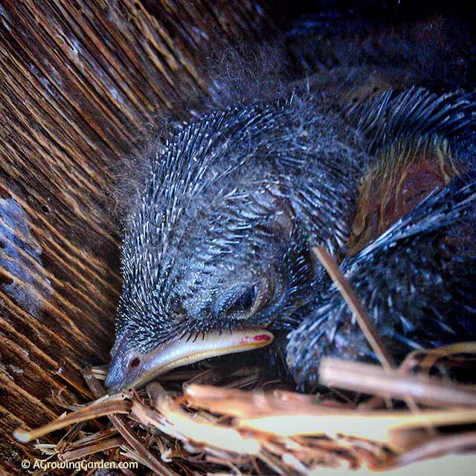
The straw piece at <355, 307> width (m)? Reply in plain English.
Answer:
0.001 m
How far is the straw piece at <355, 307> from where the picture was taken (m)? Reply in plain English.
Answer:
It's 0.076 m away.
